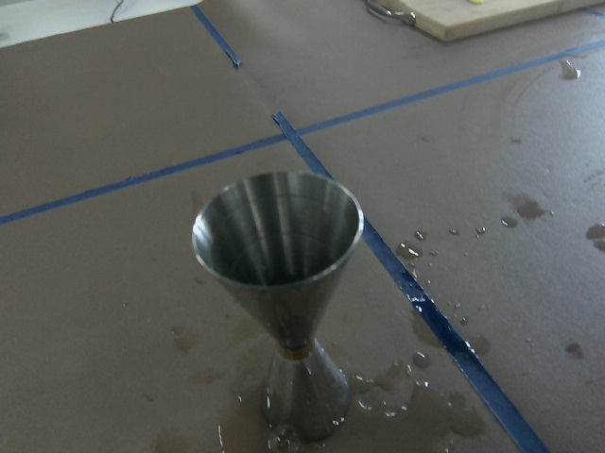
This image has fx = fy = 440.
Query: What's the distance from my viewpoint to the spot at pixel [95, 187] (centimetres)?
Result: About 33.7 centimetres.
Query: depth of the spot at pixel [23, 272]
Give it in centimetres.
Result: About 27.9 centimetres.
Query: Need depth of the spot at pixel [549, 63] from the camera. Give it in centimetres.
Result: About 41.7 centimetres.
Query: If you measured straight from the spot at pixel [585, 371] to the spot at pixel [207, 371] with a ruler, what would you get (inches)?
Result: About 7.0 inches.
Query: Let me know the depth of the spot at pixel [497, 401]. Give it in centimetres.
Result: About 19.5 centimetres.
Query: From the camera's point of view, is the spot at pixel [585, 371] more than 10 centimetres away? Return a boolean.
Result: True
